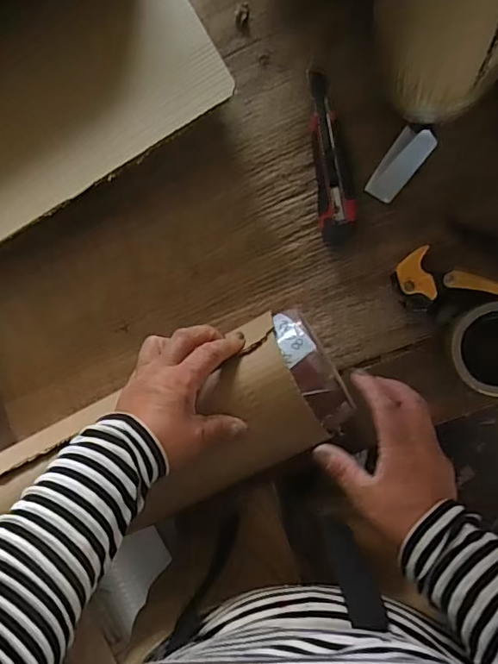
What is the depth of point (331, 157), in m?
0.558
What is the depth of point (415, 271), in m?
0.500
